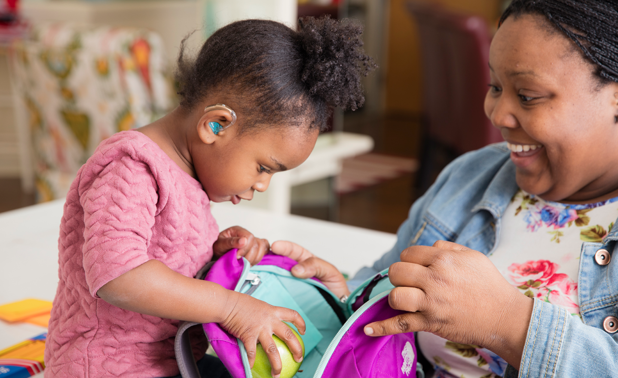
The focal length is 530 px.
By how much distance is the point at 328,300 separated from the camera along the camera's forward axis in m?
0.89

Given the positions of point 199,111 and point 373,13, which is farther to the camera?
point 373,13

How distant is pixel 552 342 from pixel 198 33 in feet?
7.47

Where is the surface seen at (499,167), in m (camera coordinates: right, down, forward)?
(0.37, -0.04, 1.03)

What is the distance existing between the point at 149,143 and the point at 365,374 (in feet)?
1.41

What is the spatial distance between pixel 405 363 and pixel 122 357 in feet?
1.33

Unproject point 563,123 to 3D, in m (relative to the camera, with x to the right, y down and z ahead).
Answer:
(0.38, -0.10, 0.80)

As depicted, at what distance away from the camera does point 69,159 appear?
2631 mm

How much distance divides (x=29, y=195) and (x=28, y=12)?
1.48 meters

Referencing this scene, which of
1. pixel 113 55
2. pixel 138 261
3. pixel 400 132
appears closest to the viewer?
pixel 138 261

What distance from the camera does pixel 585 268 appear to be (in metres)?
0.79

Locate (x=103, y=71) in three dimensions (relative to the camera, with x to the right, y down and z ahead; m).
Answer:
(-0.90, -0.52, 2.34)

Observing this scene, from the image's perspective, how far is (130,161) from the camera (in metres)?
0.70

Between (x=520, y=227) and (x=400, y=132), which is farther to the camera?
(x=400, y=132)

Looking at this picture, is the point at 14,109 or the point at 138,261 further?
the point at 14,109

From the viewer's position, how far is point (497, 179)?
984mm

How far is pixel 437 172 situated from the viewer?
4.50 metres

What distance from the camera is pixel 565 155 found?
0.83 meters

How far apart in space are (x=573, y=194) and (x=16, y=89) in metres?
3.97

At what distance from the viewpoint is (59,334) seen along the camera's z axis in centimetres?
77

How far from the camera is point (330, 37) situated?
0.77 metres

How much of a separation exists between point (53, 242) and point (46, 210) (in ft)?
0.56

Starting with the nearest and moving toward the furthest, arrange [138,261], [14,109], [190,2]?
[138,261]
[190,2]
[14,109]
